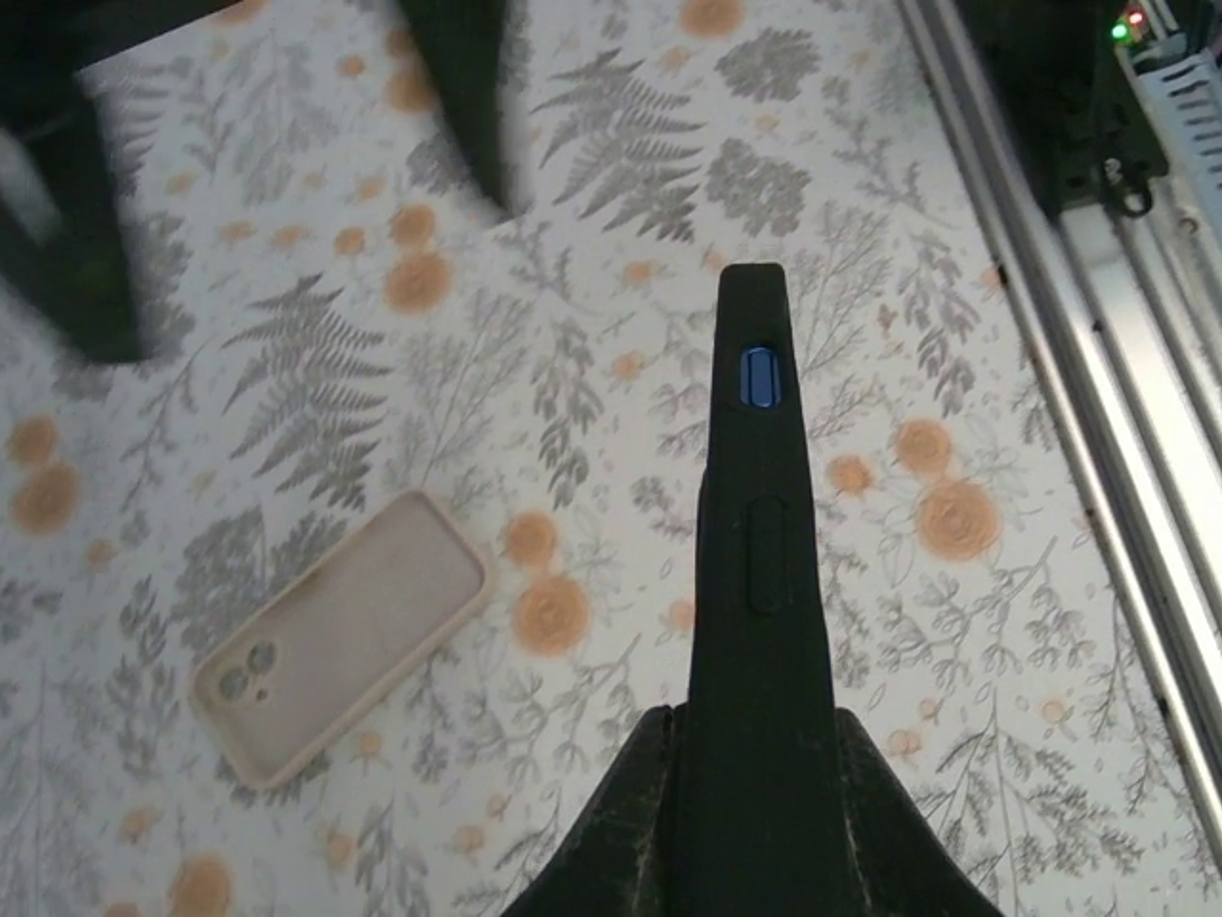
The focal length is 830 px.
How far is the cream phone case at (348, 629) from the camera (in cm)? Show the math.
True size ≈ 15.2 cm
Opposite edges: (219, 744), (458, 533)
Size in pixels = sqrt((458 - 219)^2 + (744 - 533)^2) = 319 px
Depth = focal length * true size / size in pixels = 830 * 15.2 / 319 = 39.5 cm
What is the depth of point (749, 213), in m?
0.47
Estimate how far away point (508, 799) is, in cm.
38.0
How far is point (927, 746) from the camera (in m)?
0.37
